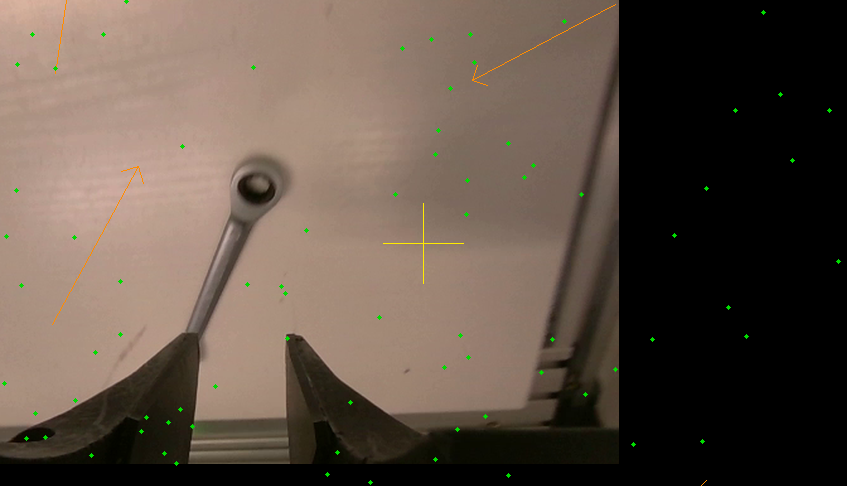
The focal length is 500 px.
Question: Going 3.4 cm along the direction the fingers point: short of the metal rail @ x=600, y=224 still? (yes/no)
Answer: Yes.

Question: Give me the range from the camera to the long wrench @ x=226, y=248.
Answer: Around 23.7 cm.

